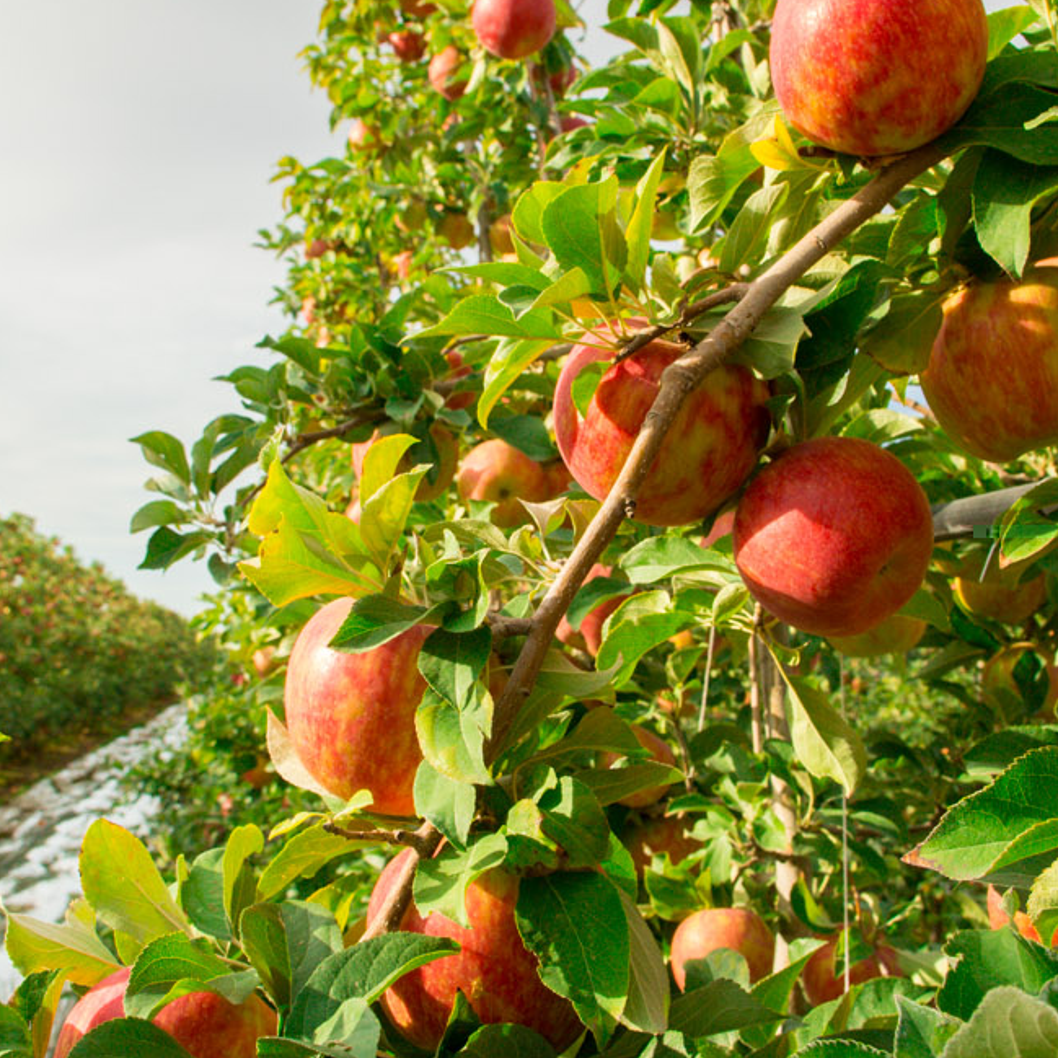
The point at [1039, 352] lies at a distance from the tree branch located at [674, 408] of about 0.18 m.
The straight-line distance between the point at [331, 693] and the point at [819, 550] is 0.22 m.
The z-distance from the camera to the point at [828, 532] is 0.58 m.
